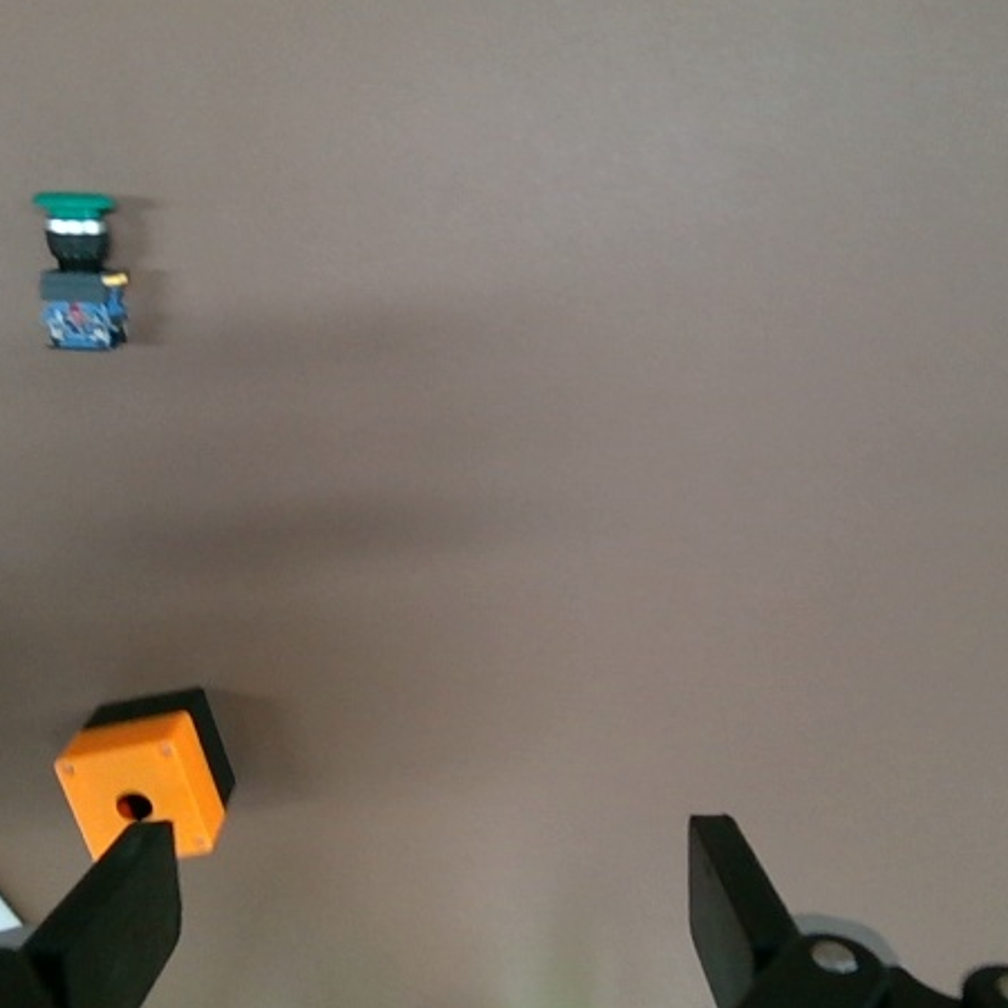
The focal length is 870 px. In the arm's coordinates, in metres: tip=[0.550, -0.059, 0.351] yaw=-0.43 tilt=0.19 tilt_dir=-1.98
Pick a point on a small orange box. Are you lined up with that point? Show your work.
Small orange box: pixel (124, 771)
Going straight down, the gripper lands at: (463, 434)
Error right in the image ≈ -0.199 m
Error up in the image ≈ -0.180 m
Image right, in the arm's axes = (cos(yaw), sin(yaw)) = (cos(-0.43), sin(-0.43)) = (0.909, -0.417)
Image up, in the arm's axes = (-sin(yaw), cos(yaw)) = (0.417, 0.909)
Move = error right * image right + error up * image up = -0.199 * (0.909, -0.417) + (-0.180) * (0.417, 0.909) = (-0.256, -0.081) m
Goal = tip + move = (0.550, -0.059) + (-0.256, -0.081) = (0.294, -0.140) m
Distance to move = sqrt((-0.256)^2 + (-0.081)^2) = 0.269 m
Lined up (within 0.02 m)? 0.269 >= 0.02, so no
